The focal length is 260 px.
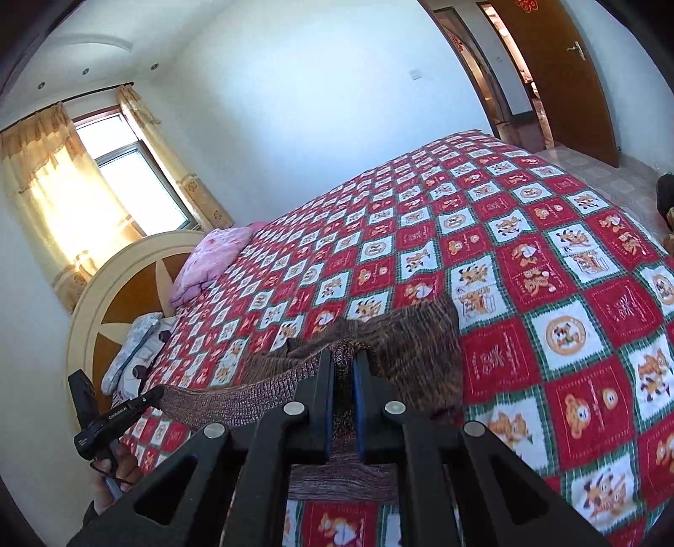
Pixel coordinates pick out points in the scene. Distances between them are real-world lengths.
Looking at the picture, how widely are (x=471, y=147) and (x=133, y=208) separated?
202.1 centimetres

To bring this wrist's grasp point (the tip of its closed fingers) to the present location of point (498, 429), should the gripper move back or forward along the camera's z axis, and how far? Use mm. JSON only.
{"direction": "forward", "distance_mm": 57}

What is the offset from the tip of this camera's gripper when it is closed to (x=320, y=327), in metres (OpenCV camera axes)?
(-0.037, 0.035, 0.345)

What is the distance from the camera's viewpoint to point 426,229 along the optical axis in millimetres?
534

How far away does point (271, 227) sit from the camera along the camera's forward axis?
1.507m

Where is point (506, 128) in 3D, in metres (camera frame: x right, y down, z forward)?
(2.302, -2.220, 2.483)

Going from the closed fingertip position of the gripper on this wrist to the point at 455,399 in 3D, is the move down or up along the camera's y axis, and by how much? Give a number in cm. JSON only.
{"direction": "down", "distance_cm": 8.0}

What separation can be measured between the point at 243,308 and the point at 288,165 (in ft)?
5.864

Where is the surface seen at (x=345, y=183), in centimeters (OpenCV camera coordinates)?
(2.9, -57.8, 133.7)

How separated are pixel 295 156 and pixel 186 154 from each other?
1042 millimetres

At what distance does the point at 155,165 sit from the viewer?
1.556 m

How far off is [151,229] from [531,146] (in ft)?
13.608

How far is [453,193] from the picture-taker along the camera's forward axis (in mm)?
582

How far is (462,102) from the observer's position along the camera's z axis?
5.102ft

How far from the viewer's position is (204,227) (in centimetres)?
180.2

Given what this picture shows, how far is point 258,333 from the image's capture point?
61.0 cm

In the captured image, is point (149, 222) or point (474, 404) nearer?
point (474, 404)

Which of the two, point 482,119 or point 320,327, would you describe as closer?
point 320,327

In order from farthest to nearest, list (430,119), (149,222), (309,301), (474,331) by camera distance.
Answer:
1. (430,119)
2. (149,222)
3. (309,301)
4. (474,331)

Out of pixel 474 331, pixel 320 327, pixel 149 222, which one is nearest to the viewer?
pixel 474 331

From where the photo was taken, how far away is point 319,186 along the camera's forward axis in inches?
86.12

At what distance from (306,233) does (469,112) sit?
1.871 meters

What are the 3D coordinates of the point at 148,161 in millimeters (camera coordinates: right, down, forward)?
(-1607, -1067, 1512)

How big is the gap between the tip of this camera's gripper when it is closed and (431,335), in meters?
0.207

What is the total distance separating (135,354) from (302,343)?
0.952 metres

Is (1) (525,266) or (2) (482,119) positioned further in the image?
(2) (482,119)

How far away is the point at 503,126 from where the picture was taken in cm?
252.0
